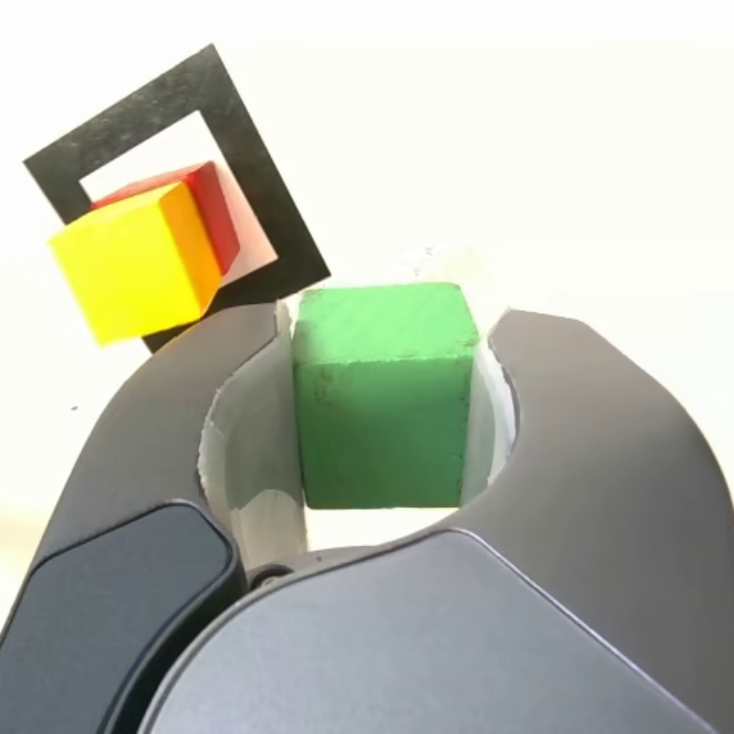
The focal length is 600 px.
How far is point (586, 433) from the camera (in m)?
0.07
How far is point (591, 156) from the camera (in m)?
0.24
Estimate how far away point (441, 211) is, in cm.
25.9
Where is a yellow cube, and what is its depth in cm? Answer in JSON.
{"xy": [136, 259], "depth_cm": 19.0}
